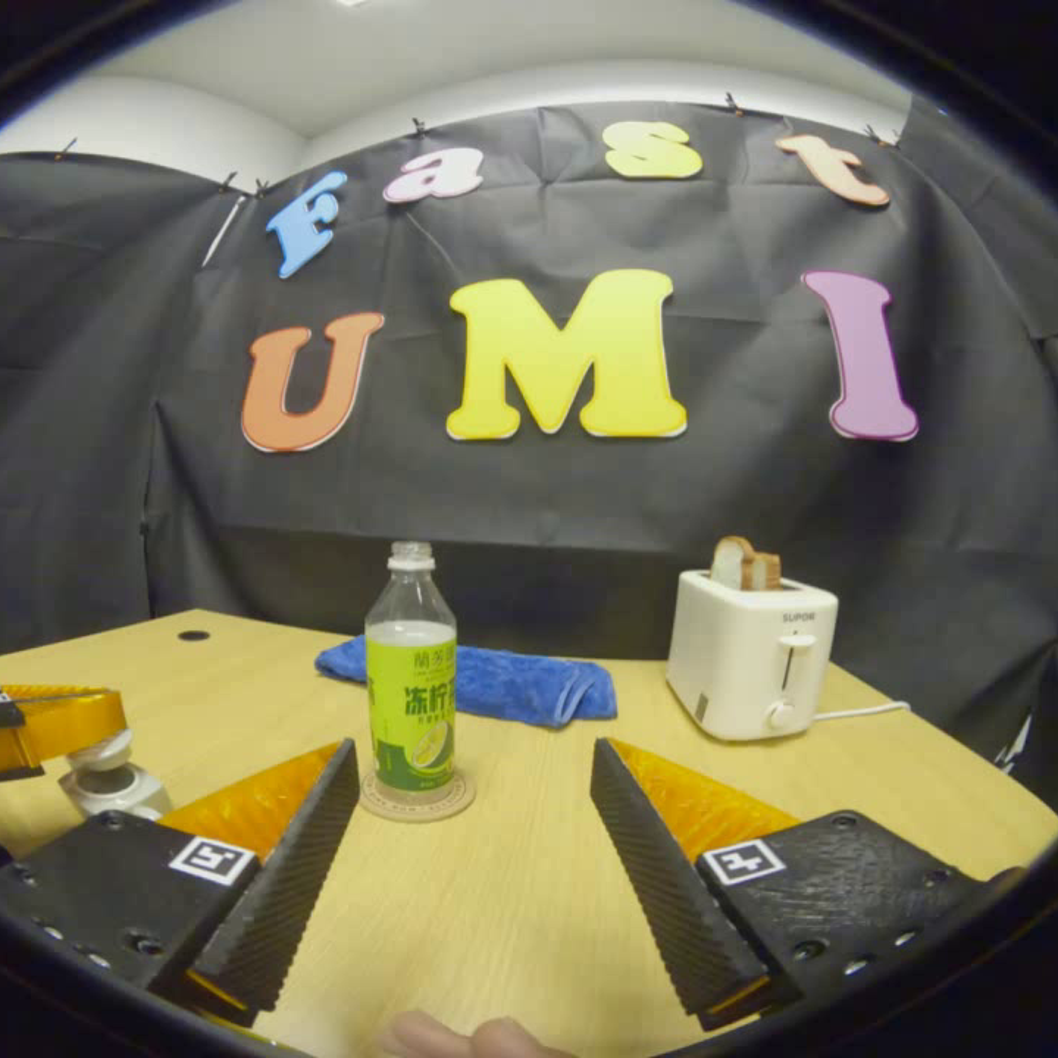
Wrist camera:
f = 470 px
- Would the bottle go between two walls 10 cm apart? Answer yes or no.
= Yes
